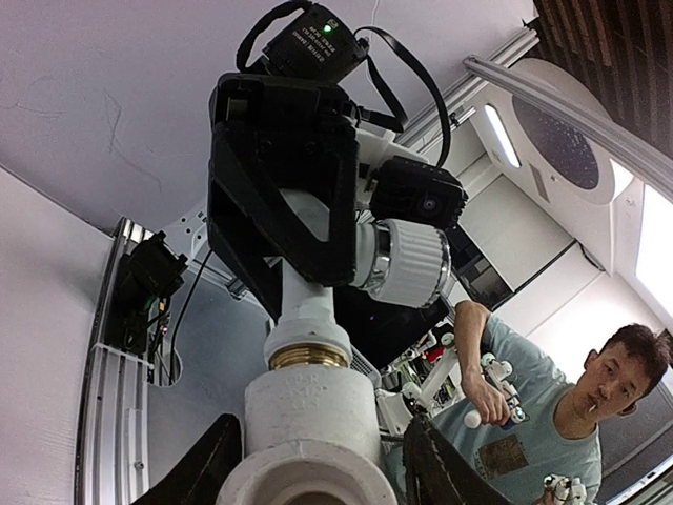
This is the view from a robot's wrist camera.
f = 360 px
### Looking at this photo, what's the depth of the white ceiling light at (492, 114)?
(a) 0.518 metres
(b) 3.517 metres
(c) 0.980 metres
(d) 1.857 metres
b

